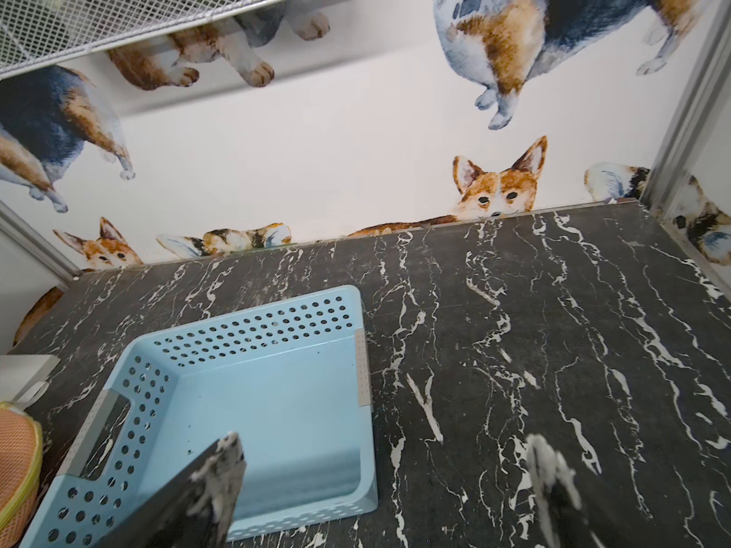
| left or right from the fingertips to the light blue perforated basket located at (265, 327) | left |
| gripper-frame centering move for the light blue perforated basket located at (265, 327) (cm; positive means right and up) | -16.0, -14.4 |
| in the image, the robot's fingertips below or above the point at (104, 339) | below |
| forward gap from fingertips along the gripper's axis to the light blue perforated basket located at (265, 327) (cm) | 26.7 |
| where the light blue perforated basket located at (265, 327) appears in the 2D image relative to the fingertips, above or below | above |
